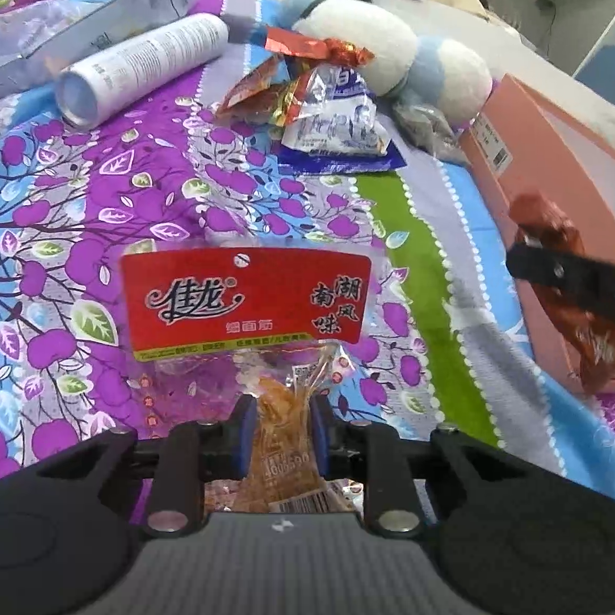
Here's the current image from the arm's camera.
how long is the red header card seen at (190,299)
Use centimeters.
10.5 centimeters
quick check: the white-and-blue plush toy seen at (449,77) or the red header card seen at (190,299) closer to cam?
the red header card
Not the length, the width: how wide is the red header card seen at (190,299)? Use centimeters.
4.1 centimeters
Which sits further from the lens, the white bottle seen at (94,88) or the red foil snack packet seen at (601,342)?
the white bottle
